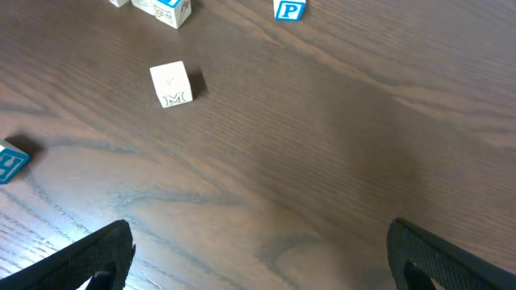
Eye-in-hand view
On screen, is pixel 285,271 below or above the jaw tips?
below
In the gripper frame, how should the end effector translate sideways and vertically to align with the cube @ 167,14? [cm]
left by 9.5 cm; up by 8.1 cm
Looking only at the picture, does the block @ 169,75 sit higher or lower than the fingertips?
higher
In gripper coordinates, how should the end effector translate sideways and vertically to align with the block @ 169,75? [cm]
left by 8.0 cm; up by 2.9 cm
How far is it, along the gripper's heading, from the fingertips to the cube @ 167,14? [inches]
9.2 in
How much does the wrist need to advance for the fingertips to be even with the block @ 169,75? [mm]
171 mm
